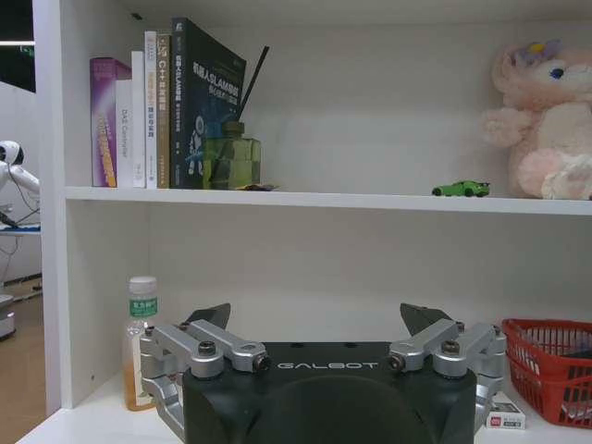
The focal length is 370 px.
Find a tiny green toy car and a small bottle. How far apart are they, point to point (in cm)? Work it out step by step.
Tiny green toy car: pixel (461, 189), depth ≈ 52.9 cm
Small bottle: pixel (141, 308), depth ≈ 56.1 cm
Difference across the image ≈ 51.3 cm
Depth difference = 56.1 - 52.9 = 3.2 cm
Straight-line distance = √(difference across the image² + depth difference²) = √(51.3² + 3.2²) = 51.4 cm
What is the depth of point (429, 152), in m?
0.696
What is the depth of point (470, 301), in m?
0.713
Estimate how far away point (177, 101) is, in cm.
55.3
